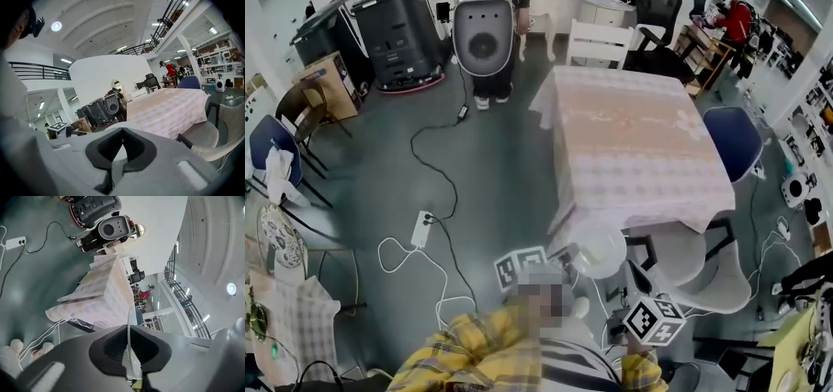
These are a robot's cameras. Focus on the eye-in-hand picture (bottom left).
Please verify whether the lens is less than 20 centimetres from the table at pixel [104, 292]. no
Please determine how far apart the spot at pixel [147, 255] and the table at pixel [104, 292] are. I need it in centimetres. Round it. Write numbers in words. two hundred thirty-three centimetres
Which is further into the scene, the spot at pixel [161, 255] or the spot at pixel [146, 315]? the spot at pixel [146, 315]
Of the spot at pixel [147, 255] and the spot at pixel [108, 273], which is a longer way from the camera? the spot at pixel [147, 255]
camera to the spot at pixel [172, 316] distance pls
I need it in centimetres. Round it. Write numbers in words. two hundred ninety-four centimetres
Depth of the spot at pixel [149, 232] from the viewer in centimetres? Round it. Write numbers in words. one hundred forty-four centimetres
